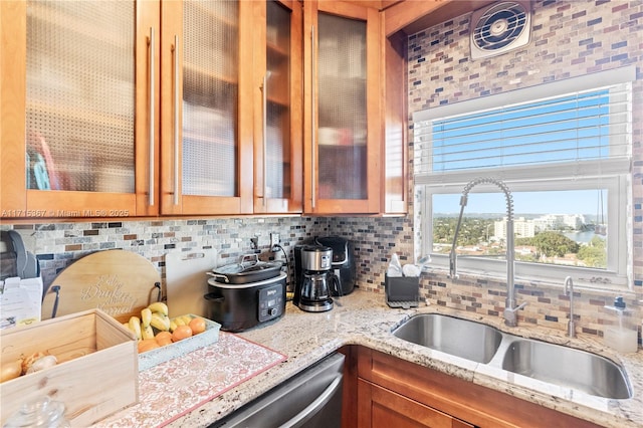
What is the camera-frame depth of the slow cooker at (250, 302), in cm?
124.1
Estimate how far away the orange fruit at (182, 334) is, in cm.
106.6
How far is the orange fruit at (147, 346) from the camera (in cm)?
99.6
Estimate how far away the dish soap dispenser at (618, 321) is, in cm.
109.2
